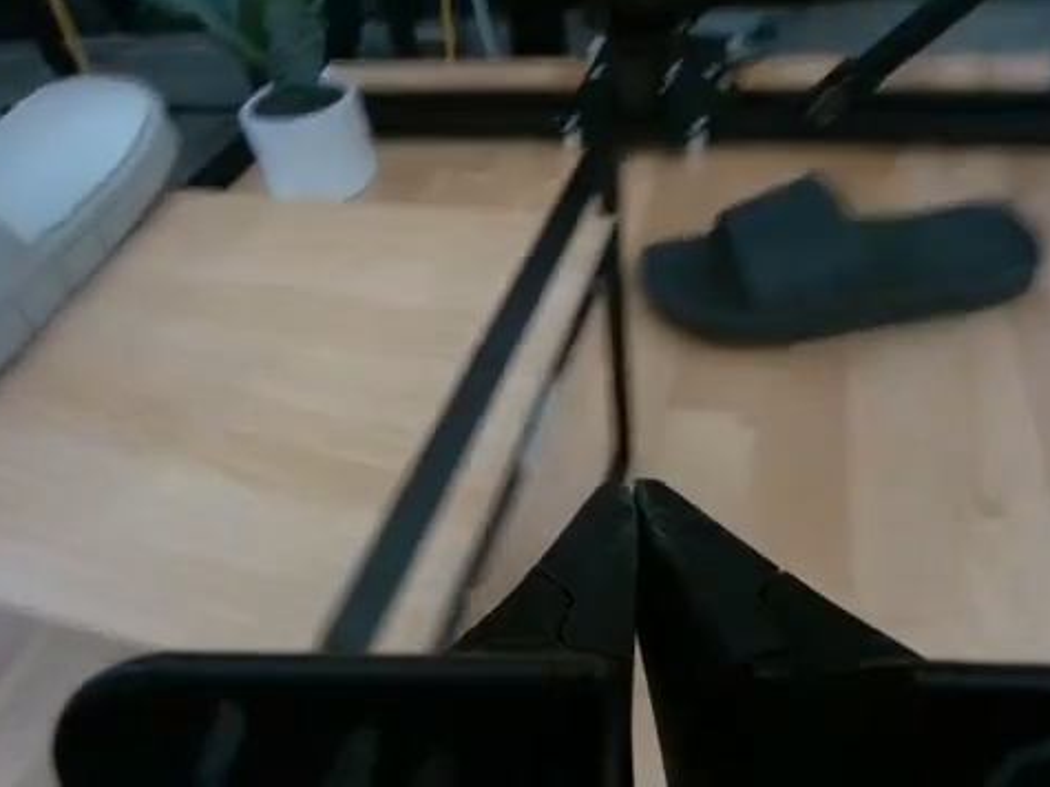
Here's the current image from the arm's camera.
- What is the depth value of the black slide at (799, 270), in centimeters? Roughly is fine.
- approx. 41 centimeters
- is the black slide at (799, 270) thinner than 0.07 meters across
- nope
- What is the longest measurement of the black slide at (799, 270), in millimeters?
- approx. 246 millimeters
